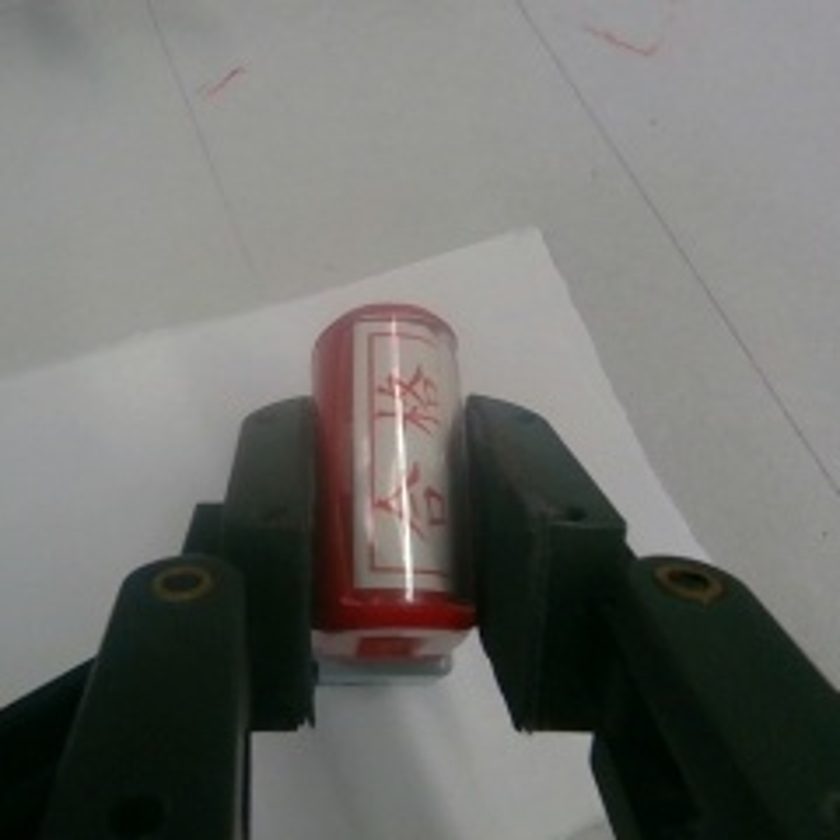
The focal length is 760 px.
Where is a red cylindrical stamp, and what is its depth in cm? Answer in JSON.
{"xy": [390, 607], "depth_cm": 8.5}
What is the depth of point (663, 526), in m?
0.141
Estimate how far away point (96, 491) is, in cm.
14.0
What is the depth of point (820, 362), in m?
0.158
